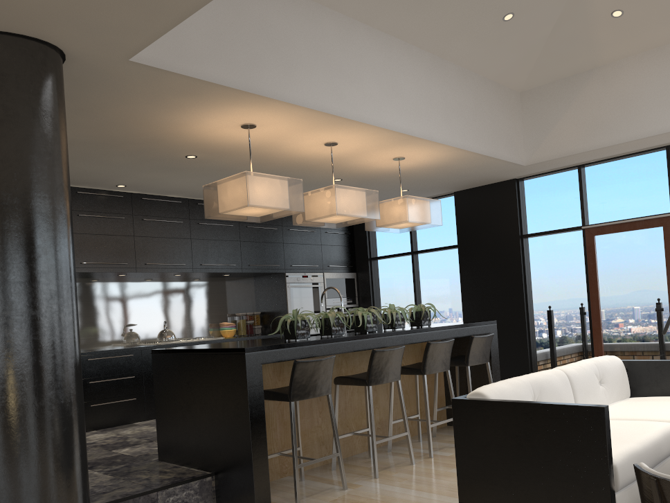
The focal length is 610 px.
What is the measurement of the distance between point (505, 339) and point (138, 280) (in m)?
4.57

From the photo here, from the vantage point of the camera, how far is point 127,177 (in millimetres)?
6154

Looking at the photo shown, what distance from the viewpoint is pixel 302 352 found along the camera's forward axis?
4164 millimetres

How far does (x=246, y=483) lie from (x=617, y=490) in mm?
2196

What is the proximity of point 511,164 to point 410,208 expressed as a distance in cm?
169

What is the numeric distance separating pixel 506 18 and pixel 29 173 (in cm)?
424

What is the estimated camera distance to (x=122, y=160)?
18.2 feet

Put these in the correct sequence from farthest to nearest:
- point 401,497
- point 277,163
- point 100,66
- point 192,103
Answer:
1. point 277,163
2. point 192,103
3. point 401,497
4. point 100,66

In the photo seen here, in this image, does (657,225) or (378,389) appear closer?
(378,389)

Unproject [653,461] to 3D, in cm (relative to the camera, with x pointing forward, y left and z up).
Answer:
(296, -159, -104)

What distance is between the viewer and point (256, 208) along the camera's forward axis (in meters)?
4.62

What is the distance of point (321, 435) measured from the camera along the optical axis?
4.97m

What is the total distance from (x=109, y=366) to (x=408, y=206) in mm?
3509

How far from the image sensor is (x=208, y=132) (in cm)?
493

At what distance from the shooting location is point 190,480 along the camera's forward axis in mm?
3902

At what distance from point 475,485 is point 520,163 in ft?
14.7

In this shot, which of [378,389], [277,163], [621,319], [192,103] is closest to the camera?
[192,103]

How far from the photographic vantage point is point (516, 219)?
7.46 m

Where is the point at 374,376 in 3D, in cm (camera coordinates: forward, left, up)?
(458, -30, -95)

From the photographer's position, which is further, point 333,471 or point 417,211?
point 417,211

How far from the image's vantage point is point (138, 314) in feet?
24.3

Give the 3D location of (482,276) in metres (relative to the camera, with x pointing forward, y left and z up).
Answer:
(7.76, -1.88, -0.31)

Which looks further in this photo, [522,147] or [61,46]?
[522,147]
